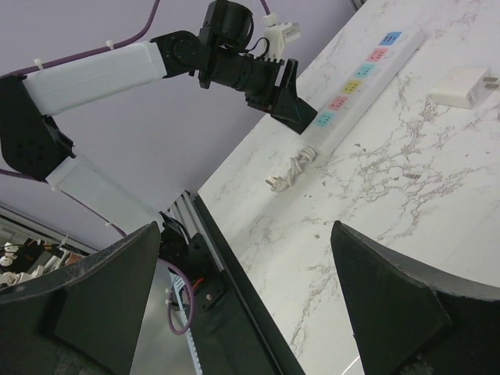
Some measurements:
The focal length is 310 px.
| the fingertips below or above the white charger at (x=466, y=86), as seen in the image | Below. |
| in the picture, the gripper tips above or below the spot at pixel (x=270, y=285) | Above. |
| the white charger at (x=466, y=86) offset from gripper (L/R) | 31 cm right. |
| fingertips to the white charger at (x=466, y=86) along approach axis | 30 cm. |
